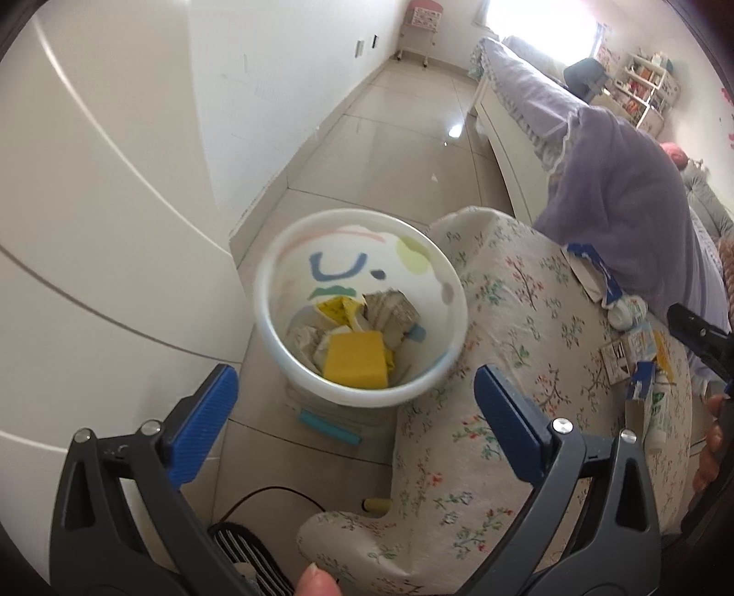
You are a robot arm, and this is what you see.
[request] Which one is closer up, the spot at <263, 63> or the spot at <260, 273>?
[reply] The spot at <260, 273> is nearer.
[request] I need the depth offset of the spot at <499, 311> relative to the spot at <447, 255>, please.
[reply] Roughly -170 mm.
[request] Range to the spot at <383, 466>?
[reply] Somewhere near 428 mm.
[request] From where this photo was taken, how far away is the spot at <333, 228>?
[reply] The depth is 288 mm.
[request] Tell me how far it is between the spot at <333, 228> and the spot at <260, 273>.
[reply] They're about 96 mm apart.
